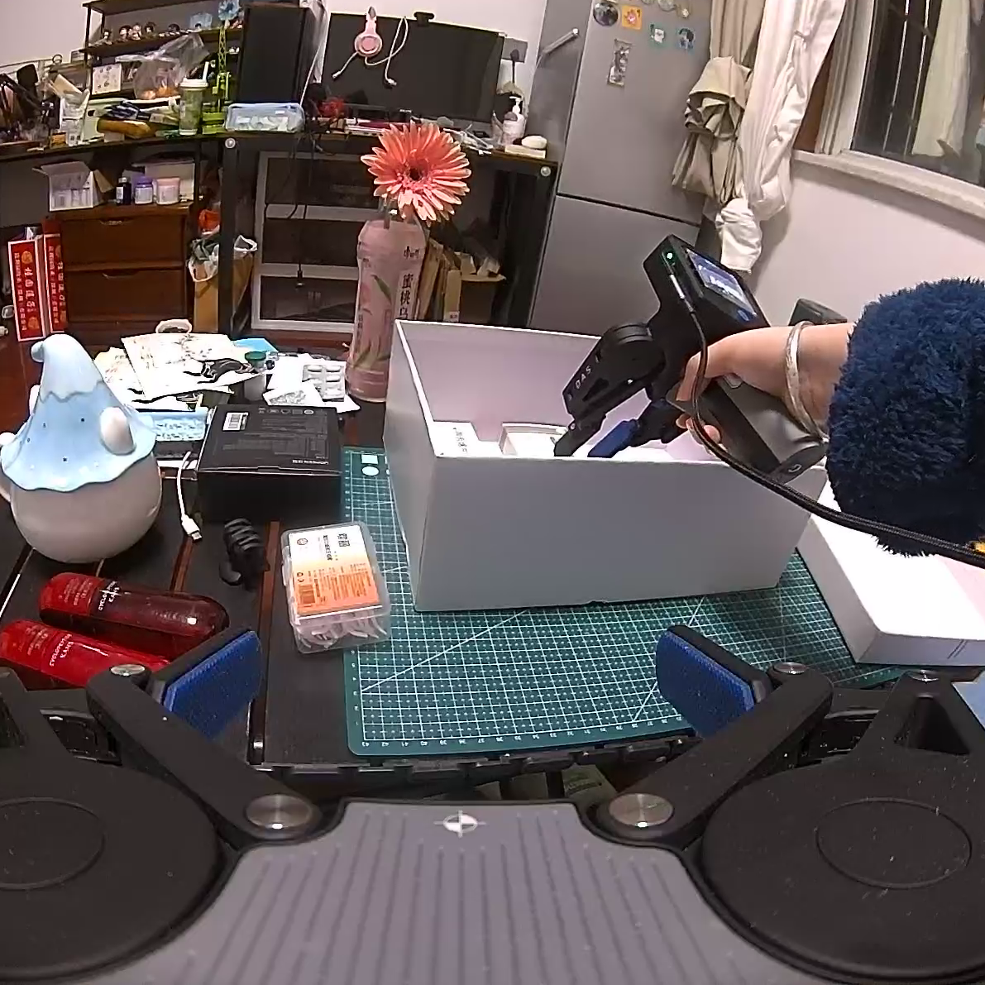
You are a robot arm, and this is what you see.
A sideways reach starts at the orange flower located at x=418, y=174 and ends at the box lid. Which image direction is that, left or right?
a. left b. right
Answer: b. right
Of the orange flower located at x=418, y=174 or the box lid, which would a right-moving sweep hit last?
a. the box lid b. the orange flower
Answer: a. the box lid
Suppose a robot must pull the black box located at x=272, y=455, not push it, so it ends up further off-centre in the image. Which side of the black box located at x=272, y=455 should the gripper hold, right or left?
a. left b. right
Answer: a. left
